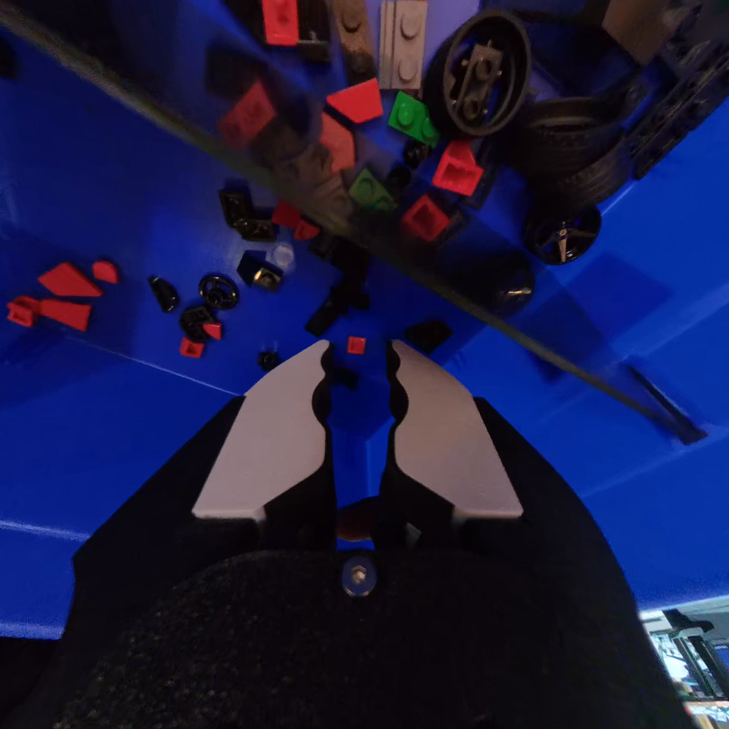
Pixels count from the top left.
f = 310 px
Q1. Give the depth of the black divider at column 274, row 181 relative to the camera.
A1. Its depth is about 4.0 centimeters.

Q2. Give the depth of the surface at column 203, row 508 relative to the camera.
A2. Its depth is about 6.4 centimeters.

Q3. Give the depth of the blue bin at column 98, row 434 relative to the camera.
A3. Its depth is about 12.5 centimeters.

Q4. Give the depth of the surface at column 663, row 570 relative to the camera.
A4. Its depth is about 6.8 centimeters.

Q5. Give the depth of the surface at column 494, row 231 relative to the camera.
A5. Its depth is about 11.0 centimeters.

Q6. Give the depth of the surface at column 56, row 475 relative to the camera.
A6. Its depth is about 11.1 centimeters.

